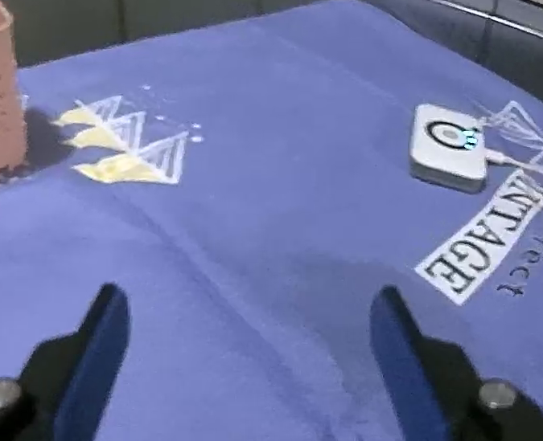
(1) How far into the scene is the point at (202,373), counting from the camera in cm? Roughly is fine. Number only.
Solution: 22
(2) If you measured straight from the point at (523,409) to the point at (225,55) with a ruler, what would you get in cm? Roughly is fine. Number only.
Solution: 46
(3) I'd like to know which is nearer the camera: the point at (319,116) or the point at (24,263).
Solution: point at (24,263)
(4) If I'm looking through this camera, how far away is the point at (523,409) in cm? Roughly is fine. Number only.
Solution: 7
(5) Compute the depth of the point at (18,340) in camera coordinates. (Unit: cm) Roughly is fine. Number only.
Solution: 22
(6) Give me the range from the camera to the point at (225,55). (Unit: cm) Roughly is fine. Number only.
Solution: 48
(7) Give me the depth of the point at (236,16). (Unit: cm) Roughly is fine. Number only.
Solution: 81
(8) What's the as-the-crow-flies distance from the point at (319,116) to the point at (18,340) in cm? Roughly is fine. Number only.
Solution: 29
